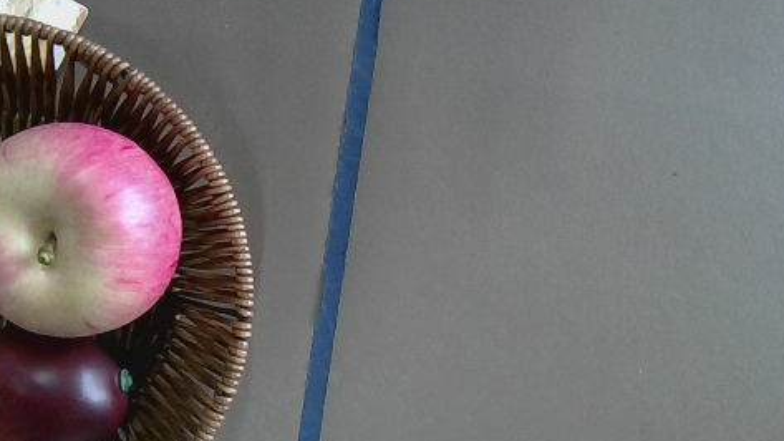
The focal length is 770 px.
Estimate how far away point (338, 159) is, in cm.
35.1
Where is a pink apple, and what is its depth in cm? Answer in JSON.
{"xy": [70, 229], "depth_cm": 27.0}
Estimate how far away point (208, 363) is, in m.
0.328
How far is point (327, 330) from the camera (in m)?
0.359
